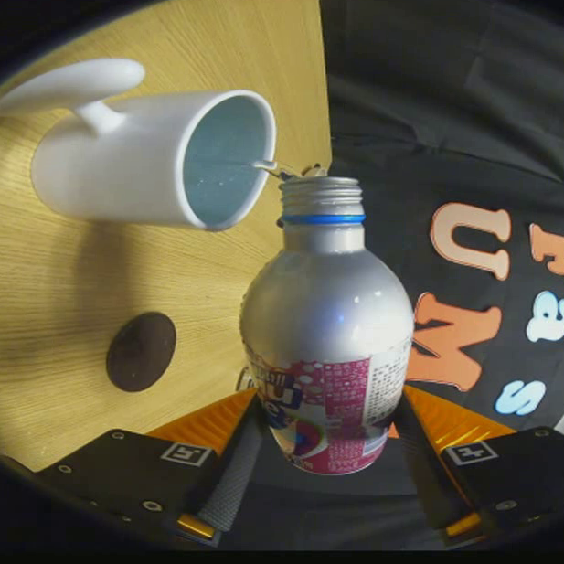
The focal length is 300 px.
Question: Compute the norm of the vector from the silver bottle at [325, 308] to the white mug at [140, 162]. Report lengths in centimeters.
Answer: 7.7 cm

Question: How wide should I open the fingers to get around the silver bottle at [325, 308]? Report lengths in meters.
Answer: 0.061 m

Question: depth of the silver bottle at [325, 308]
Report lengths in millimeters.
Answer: 88 mm

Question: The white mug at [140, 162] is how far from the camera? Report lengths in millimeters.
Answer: 68 mm

